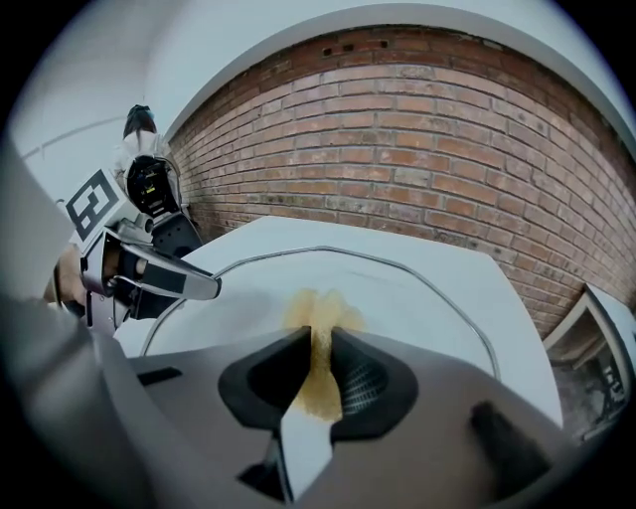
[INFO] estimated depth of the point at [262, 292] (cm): 24
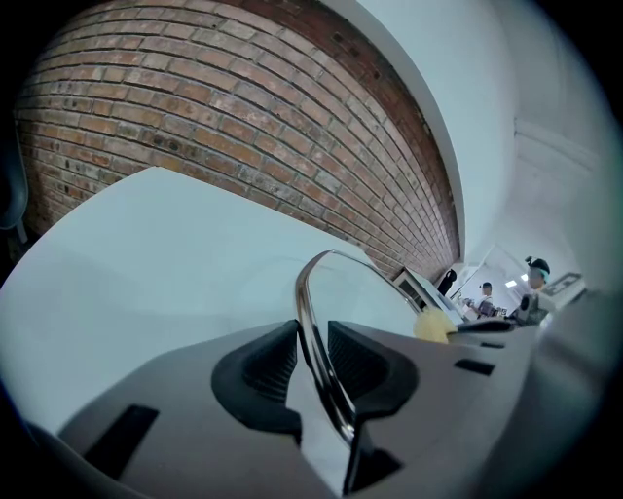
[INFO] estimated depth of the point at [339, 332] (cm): 9
